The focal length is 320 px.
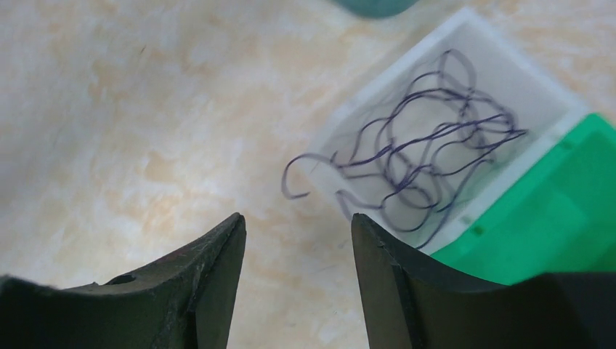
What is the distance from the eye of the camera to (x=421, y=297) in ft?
0.209

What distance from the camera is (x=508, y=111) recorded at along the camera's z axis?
0.256 m

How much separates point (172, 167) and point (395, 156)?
214 millimetres

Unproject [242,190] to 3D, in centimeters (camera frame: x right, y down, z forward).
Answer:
(-6.1, 1.3, 29.6)

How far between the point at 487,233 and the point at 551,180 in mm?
132

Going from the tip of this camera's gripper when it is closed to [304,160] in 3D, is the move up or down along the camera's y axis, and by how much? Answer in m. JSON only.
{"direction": "up", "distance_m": 0.034}

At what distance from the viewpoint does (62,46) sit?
33.9cm

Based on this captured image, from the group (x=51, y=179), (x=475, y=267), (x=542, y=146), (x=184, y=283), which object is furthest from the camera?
(x=51, y=179)

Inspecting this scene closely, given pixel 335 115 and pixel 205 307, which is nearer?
pixel 205 307

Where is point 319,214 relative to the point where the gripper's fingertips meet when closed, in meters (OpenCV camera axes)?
(0.014, 0.014, 0.140)

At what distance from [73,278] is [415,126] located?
0.347 metres

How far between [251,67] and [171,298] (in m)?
0.296

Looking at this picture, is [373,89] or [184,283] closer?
[184,283]

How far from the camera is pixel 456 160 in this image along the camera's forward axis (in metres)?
0.291

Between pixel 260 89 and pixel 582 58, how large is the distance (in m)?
0.329

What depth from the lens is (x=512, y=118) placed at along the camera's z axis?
25.5 centimetres

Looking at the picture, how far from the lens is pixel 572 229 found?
0.907 feet

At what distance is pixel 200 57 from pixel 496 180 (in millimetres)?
299

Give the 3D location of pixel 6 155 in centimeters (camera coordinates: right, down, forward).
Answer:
(-30.4, -2.2, 31.2)

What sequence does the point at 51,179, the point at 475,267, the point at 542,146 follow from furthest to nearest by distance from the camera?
the point at 51,179
the point at 475,267
the point at 542,146

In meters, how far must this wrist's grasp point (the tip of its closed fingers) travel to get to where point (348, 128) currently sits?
0.128

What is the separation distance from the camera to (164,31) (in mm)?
339

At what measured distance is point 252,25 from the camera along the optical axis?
1.105 feet

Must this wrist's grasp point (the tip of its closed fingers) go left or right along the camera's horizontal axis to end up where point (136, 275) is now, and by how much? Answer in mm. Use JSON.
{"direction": "left", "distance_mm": 39}

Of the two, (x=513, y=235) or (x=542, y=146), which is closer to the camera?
(x=542, y=146)

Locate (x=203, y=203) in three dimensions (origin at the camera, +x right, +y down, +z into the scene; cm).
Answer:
(-9.9, 2.5, 29.4)

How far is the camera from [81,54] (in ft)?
1.100
